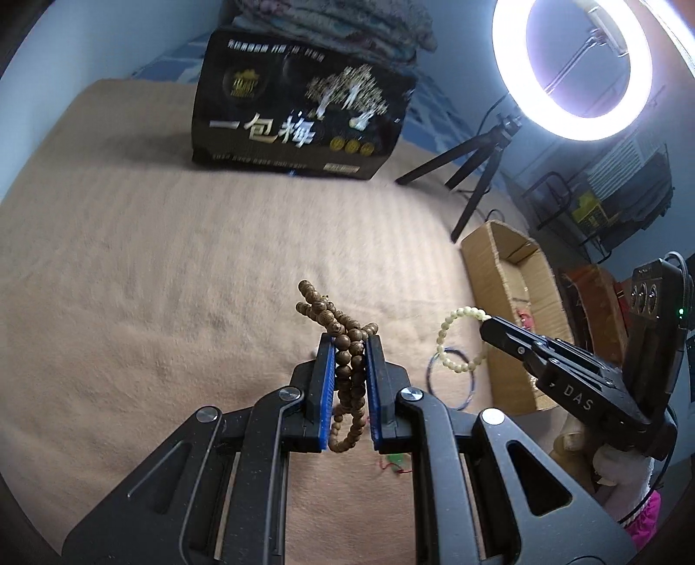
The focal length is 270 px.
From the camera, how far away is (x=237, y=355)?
0.186 metres

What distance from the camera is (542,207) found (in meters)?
1.826

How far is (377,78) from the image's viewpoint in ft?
0.769

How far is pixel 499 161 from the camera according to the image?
12.10 inches

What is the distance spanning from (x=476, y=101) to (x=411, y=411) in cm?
190.0

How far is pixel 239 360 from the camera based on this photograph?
185mm

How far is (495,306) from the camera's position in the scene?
28.6 cm

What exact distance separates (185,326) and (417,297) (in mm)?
232

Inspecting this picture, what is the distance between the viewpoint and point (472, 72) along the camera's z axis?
3.781 ft

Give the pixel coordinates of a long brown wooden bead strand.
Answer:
(348, 370)

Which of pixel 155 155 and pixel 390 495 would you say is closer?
pixel 390 495

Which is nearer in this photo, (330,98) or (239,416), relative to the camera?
(239,416)

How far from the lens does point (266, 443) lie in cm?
5.7

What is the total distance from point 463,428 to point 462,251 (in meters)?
0.339

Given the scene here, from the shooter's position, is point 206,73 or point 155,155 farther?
point 155,155

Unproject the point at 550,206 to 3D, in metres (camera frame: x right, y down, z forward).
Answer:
(1.921, -0.642, 1.951)

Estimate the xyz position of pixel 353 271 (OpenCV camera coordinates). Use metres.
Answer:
(0.005, -0.002, 0.269)

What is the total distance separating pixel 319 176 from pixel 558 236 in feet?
7.788
